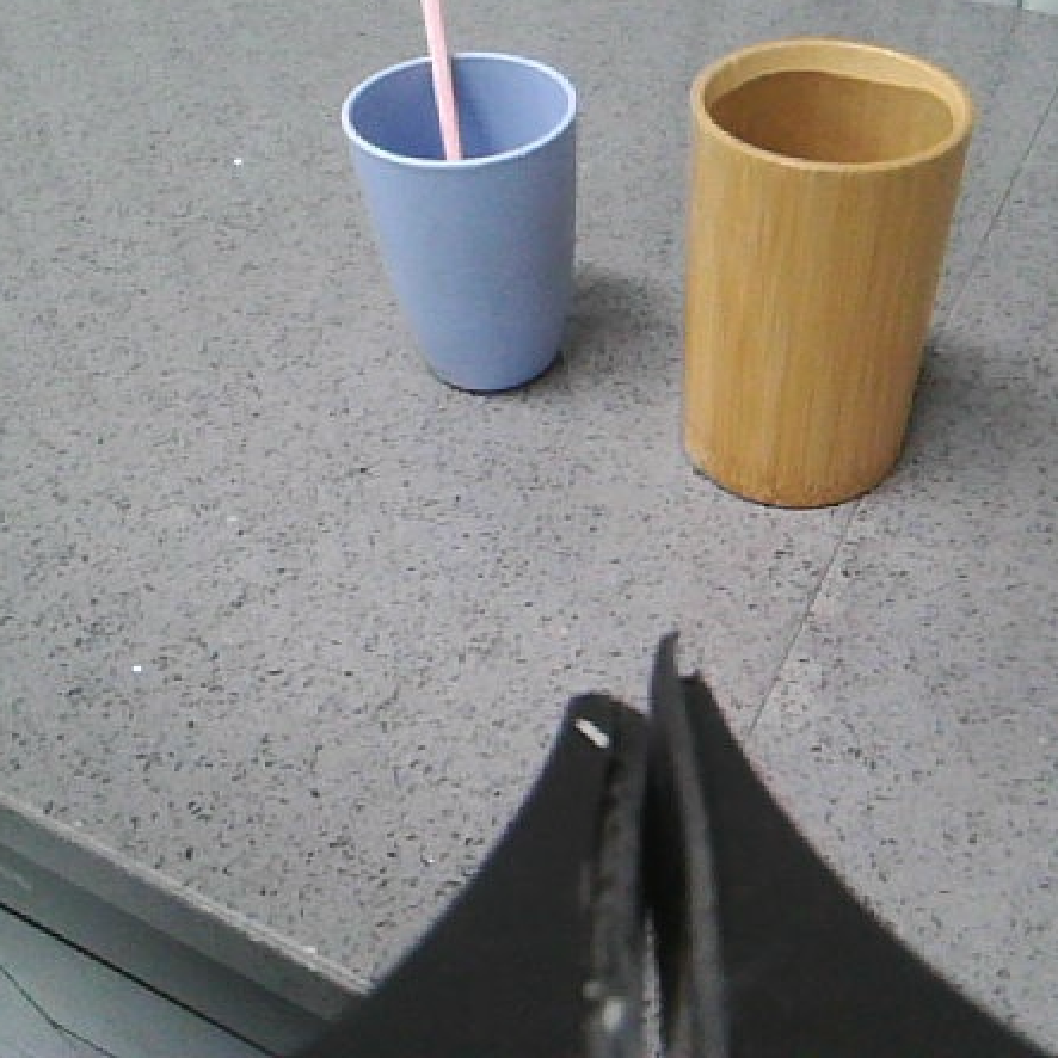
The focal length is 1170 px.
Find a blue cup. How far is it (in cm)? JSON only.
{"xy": [476, 232], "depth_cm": 38.4}
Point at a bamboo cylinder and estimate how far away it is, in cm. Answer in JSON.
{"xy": [827, 139], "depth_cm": 38.5}
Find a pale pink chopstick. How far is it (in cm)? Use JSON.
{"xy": [450, 139], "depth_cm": 42.2}
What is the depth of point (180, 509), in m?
0.407
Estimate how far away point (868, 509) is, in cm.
40.2
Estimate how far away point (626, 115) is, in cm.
61.1
